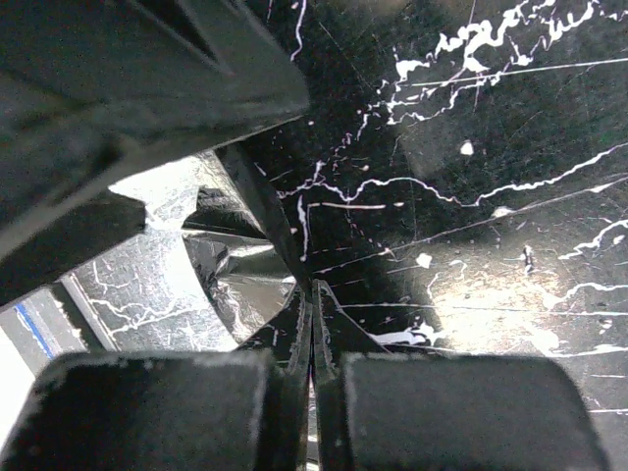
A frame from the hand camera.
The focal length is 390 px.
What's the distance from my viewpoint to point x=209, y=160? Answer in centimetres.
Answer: 19 cm
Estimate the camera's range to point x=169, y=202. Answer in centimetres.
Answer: 22 cm
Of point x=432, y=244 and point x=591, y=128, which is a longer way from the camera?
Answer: point x=432, y=244
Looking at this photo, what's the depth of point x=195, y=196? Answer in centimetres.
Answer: 21 cm
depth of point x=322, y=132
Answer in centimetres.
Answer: 16 cm
